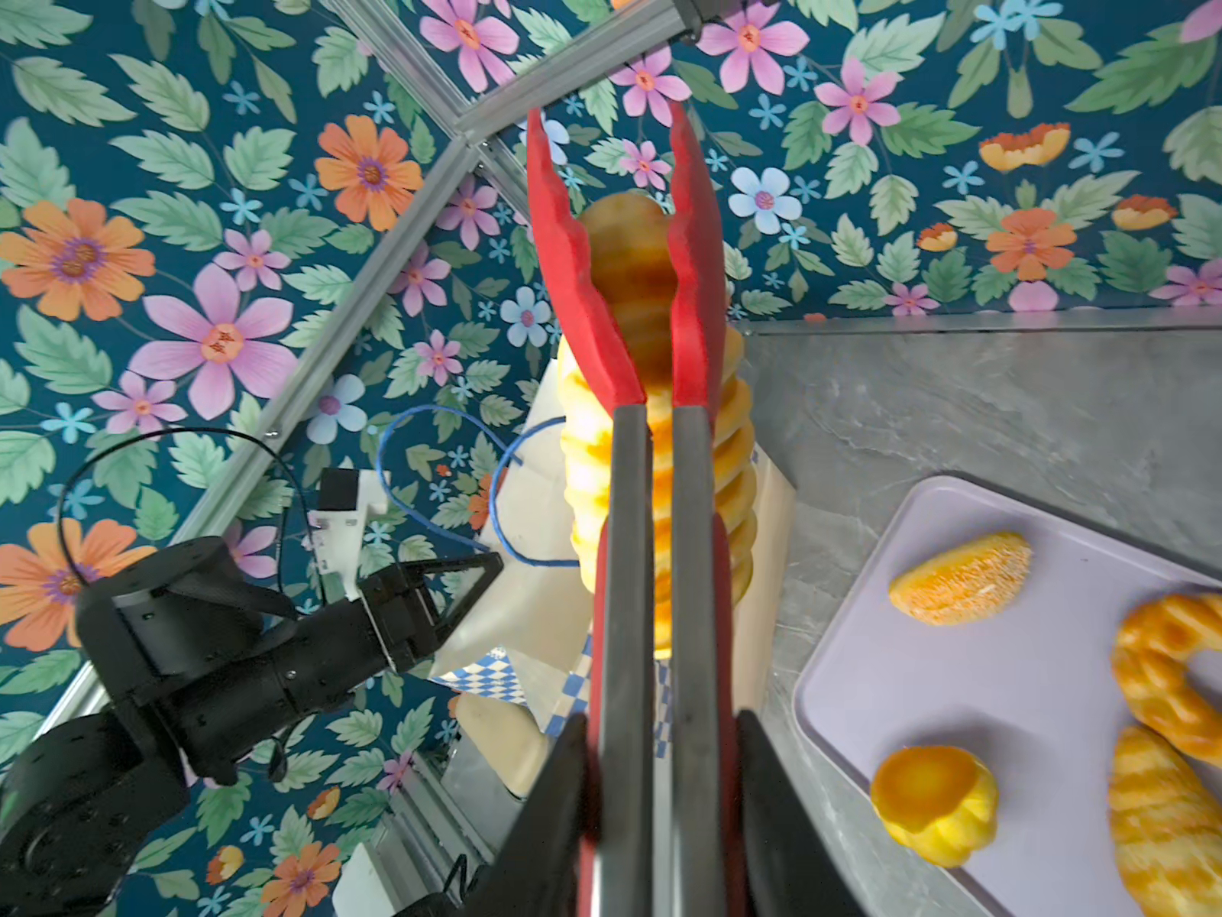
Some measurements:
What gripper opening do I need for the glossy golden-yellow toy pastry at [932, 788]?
8.0 cm
